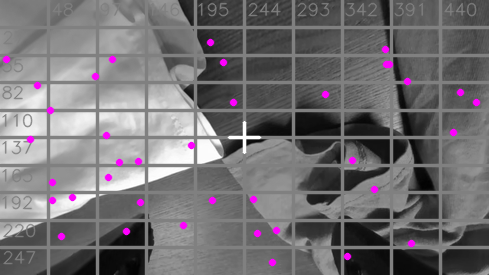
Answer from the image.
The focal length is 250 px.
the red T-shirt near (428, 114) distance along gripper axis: 68mm
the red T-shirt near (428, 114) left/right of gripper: right
